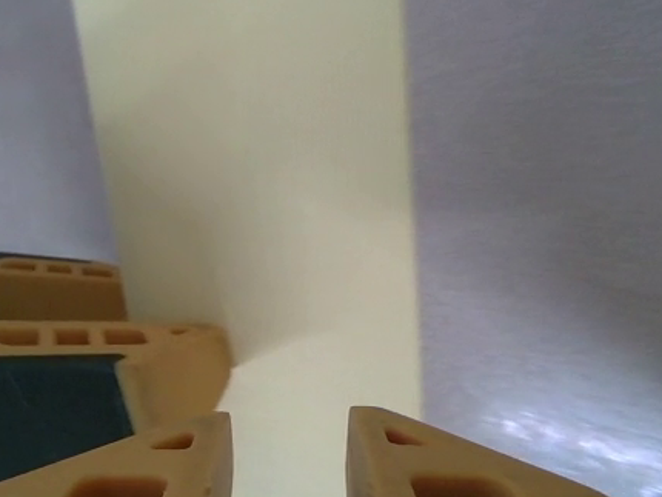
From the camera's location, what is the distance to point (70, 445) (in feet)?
0.397

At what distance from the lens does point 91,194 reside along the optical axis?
0.715ft

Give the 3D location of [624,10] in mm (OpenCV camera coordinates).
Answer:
(41, -34, 86)

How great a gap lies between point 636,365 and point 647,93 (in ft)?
0.138

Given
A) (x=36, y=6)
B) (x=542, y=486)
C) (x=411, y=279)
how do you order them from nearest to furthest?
(x=542, y=486) → (x=411, y=279) → (x=36, y=6)

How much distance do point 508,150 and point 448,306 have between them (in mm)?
34

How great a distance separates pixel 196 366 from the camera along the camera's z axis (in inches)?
5.69

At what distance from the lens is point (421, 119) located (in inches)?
4.48

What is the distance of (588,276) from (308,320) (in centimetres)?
7.1

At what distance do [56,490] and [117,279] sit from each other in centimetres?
12.9

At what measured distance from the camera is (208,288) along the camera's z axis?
167 millimetres

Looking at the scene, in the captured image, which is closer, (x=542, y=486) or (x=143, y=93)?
(x=542, y=486)

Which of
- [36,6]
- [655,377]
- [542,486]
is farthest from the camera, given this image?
[36,6]

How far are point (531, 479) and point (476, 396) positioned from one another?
51mm

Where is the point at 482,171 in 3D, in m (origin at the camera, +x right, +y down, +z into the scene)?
(0.027, -0.014, 0.108)

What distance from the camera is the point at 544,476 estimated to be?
0.073m

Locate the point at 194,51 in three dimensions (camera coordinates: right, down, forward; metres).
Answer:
(-0.035, -0.050, 0.150)

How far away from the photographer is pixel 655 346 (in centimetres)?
9.7

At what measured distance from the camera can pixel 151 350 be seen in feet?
0.430

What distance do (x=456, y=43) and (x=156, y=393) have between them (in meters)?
0.092

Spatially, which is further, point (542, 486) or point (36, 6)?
point (36, 6)

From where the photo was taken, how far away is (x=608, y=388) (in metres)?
0.104
